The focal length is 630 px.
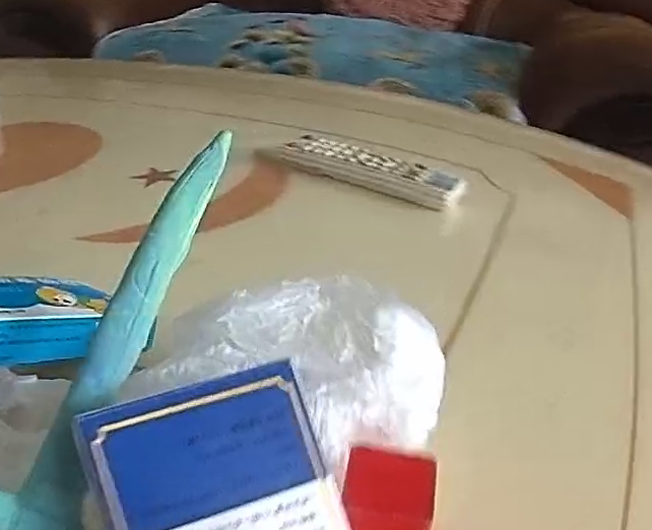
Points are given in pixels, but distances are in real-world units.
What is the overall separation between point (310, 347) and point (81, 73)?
2.418 feet

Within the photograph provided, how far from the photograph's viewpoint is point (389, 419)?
20.9 centimetres

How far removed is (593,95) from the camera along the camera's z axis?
3.266 ft

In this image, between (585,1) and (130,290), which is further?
(585,1)

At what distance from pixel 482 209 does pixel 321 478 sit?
0.339 metres

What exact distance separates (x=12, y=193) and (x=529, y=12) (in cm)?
141.0

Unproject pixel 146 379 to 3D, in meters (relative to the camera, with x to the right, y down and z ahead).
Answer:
(-0.054, 0.034, 0.182)

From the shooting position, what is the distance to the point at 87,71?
81.1 centimetres

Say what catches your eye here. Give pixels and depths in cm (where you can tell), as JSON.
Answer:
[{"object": "small red box", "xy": [387, 513], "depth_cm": 17.7}, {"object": "blue-and-white box", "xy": [230, 528], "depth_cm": 14.6}, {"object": "remote", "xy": [362, 168], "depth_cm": 46.2}, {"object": "brown sofa", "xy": [595, 10]}]

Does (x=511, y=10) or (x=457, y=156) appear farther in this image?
(x=511, y=10)

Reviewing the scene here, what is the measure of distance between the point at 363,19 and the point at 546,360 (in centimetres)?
125.8

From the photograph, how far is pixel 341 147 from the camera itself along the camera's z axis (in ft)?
1.611

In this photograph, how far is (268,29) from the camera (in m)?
1.304

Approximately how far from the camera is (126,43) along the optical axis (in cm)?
137.1

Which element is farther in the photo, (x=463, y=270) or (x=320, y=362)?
(x=463, y=270)

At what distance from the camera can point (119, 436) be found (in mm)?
145

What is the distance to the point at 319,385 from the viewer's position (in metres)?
0.208

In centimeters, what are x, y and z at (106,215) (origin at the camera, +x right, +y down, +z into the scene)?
(-14.4, -3.6, 40.0)
